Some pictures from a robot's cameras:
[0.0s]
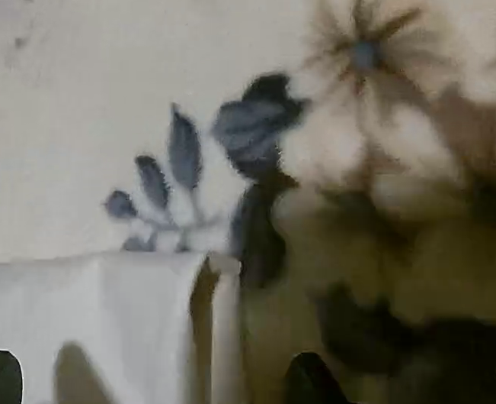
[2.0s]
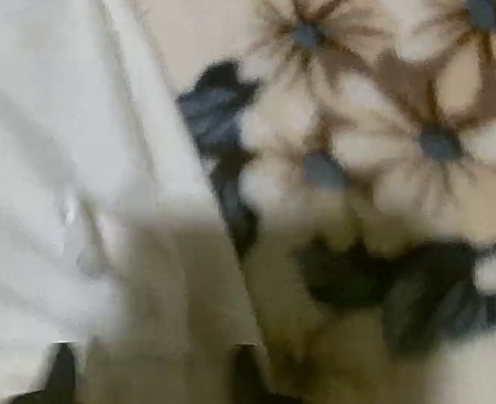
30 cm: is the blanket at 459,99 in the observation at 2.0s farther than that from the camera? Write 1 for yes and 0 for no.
0
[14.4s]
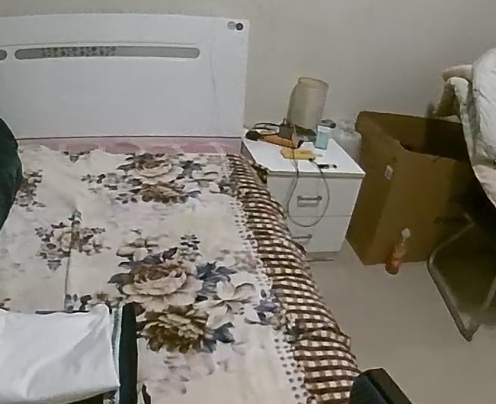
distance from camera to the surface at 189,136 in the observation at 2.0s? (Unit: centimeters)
14.3
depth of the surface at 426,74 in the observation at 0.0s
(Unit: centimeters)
11.4
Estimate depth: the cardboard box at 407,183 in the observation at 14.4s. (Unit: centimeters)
208.9
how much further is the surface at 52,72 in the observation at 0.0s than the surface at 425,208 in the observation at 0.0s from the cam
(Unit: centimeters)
8.4
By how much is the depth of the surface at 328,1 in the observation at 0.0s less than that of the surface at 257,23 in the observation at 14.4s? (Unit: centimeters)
176.7
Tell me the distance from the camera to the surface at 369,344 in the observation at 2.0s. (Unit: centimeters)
12.6
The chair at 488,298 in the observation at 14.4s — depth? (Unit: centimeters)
185.9
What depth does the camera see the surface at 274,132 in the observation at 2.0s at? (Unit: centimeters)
13.5
